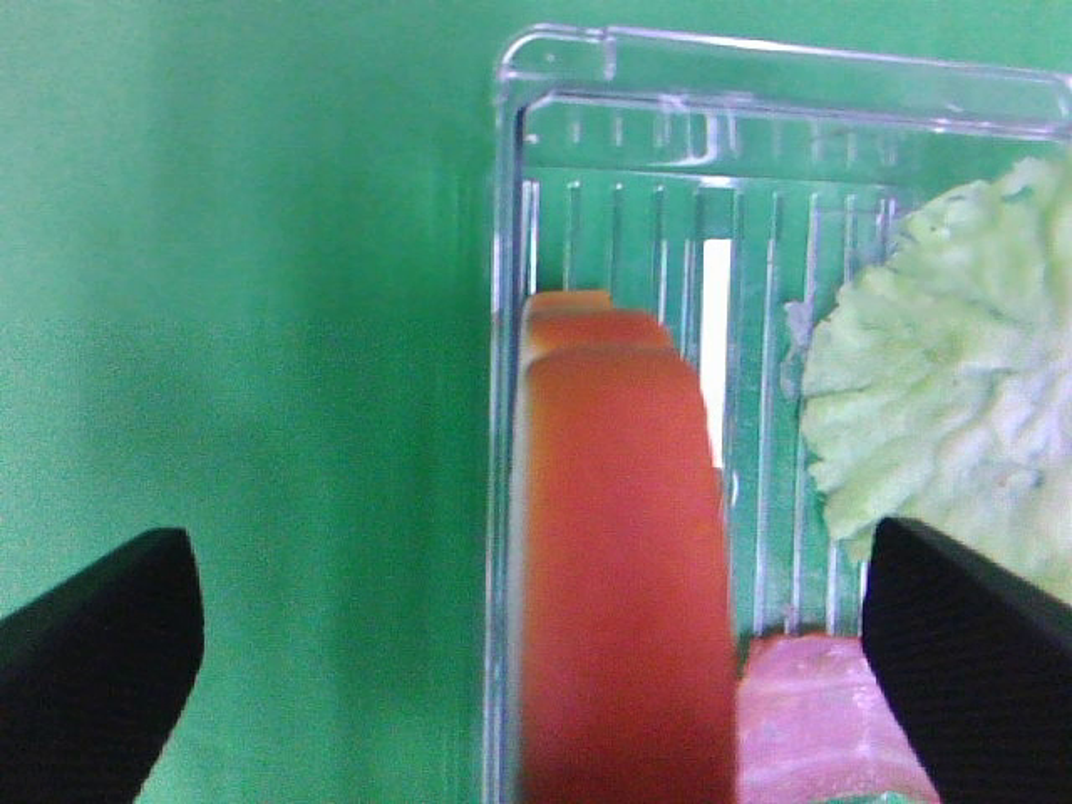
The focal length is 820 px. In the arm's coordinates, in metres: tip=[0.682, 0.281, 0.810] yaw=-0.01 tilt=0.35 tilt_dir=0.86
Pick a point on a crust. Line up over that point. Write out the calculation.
Crust: at (622, 553)
Where the gripper would land: (532, 582)
Gap right in the picture ≈ -0.002 m
Gap up in the picture ≈ 0.018 m
Picture right, in the arm's axes = (cos(yaw), sin(yaw)) = (cos(-0.01), sin(-0.01)) = (1.000, -0.010)
Picture up, in the arm's axes = (-sin(yaw), cos(yaw)) = (0.010, 1.000)
Move = gap right × picture right + gap up × picture up = -0.002 × (1.000, -0.010) + 0.018 × (0.010, 1.000) = (-0.002, 0.018) m
Goal = tip + move = (0.682, 0.281) + (-0.002, 0.018) = (0.680, 0.299) m
Length of the move = √((-0.002)² + 0.018²) = 0.018 m
Already lined up (within 0.02 m)? 0.018 < 0.02, so yes
